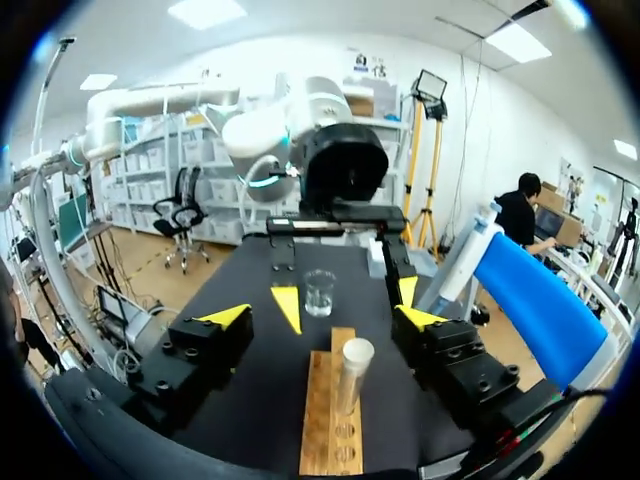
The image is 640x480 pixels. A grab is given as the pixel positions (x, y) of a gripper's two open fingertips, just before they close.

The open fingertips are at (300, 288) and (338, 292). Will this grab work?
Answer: Yes

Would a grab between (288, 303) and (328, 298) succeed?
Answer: No

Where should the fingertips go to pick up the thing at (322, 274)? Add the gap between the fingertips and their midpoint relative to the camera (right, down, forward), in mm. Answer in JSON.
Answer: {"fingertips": [[300, 289], [339, 291]], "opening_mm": 83, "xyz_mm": [-10, 121, 435]}

